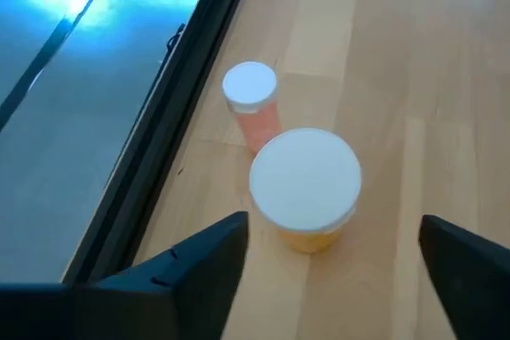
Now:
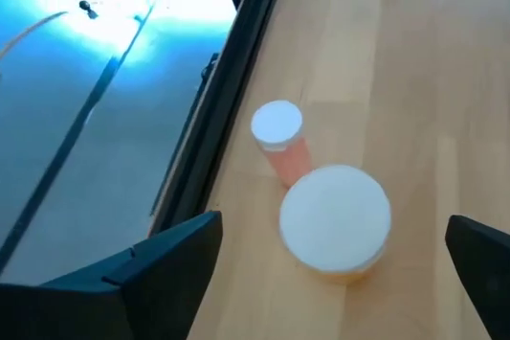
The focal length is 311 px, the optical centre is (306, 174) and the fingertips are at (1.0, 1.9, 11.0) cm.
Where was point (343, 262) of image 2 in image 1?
[312, 222]
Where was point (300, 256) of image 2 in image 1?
[269, 214]
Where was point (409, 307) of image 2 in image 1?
[371, 275]
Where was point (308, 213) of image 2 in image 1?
[278, 172]
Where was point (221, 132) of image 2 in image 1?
[186, 102]
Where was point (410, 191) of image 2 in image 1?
[378, 165]
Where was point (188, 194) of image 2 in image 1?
[146, 164]
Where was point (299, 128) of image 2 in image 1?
[273, 91]
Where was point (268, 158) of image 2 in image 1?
[238, 121]
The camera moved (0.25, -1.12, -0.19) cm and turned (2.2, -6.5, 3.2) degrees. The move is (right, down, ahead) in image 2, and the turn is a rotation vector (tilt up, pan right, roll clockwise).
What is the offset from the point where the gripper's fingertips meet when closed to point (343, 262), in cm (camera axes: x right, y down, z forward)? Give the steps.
Match in image 1: (312, 222)
Lens distortion: small
With the camera's turn undone = (312, 222) rotated by (-2.2, 6.5, -3.2) degrees = (351, 233)
Disparity in y = 233 - 262 = -29 px
Pixels from centre = 233 - 174 = 59 px
Depth = (focal length * move down - pixels from centre * move ahead) / disparity = (311 * (-1.12) - 59 * (-0.19)) / (-29) = (-348.32 - (-11.21)) / (-29) = -337.11 / (-29) = 11.6 cm
Right of the camera = (x - centre x) * depth / focal length = (343 - 306) * 11.6 / 311 = 1.4 cm
Down from the camera = (y - centre y) * depth / focal length = (262 - 174) * 11.6 / 311 = 3.3 cm
From the fingertips = (right, down, depth) - fingertips = (1.4, 3.3, 11.6) - (1.0, 1.9, 11.0) = (0.4, 1.4, 0.6) cm
If I closed now, would that point be between the fingertips? maybe
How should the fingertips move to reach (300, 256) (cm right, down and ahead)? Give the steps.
Match in image 1: (269, 214)
Lens distortion: small
With the camera's turn undone = (269, 214) rotated by (-2.2, 6.5, -3.2) degrees = (307, 227)
Disparity in y = 227 - 256 = -29 px
Pixels from centre = 227 - 174 = 53 px
Depth = (focal length * move down - pixels from centre * move ahead) / disparity = (311 * (-1.12) - 53 * (-0.19)) / (-29) = (-348.32 - (-10.07)) / (-29) = -338.25 / (-29) = 11.7 cm
Right of the camera = (x - centre x) * depth / focal length = (300 - 306) * 11.7 / 311 = -0.2 cm
Down from the camera = (y - centre y) * depth / focal length = (256 - 174) * 11.7 / 311 = 3.1 cm
From the fingertips = (right, down, depth) - fingertips = (-0.2, 3.1, 11.7) - (1.0, 1.9, 11.0) = (-1.2, 1.2, 0.7) cm
If I closed now, would that point be between the fingertips? maybe
